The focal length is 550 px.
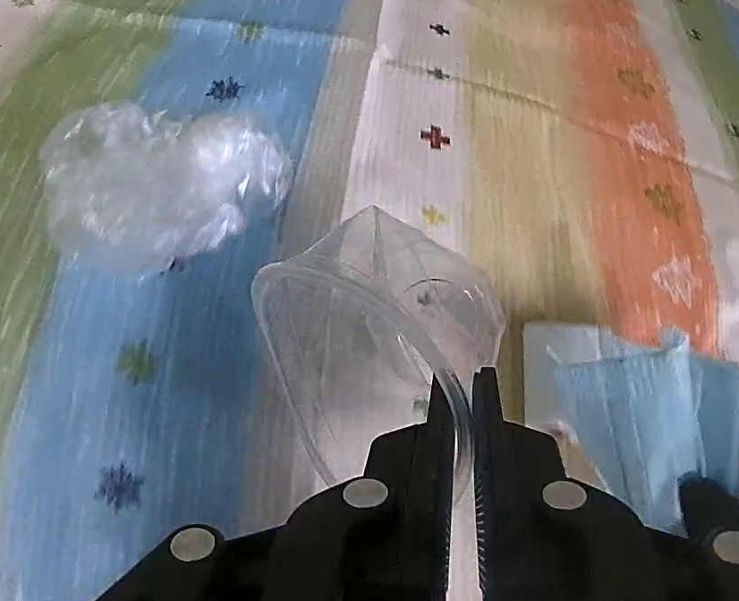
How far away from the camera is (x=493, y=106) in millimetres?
367

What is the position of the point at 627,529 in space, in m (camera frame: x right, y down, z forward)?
(0.035, 0.033, 0.066)

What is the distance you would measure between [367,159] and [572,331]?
0.520ft

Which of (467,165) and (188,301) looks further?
(467,165)

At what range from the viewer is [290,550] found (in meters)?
0.069

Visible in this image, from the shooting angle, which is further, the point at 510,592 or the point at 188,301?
the point at 188,301

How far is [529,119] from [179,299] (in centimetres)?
27.0

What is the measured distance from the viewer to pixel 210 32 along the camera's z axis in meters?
0.338

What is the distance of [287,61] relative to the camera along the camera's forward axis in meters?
0.341

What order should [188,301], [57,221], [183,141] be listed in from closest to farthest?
[57,221], [183,141], [188,301]

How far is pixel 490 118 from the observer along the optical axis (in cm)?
36.2

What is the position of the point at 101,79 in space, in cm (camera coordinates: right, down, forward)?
(-17.7, -13.4, 30.3)

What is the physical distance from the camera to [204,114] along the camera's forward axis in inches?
12.20

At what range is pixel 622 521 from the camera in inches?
2.68

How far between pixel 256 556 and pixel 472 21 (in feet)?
1.422

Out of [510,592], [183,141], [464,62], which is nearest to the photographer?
[510,592]

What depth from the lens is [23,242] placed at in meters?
0.251

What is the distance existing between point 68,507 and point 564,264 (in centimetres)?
30.8

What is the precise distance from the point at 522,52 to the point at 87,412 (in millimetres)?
399

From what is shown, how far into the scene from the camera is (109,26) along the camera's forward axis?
32.1 cm

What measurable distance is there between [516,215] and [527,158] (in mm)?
51

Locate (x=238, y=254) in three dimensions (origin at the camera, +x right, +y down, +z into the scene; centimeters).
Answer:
(-6.9, -2.3, 28.0)

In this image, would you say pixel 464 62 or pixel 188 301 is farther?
pixel 464 62
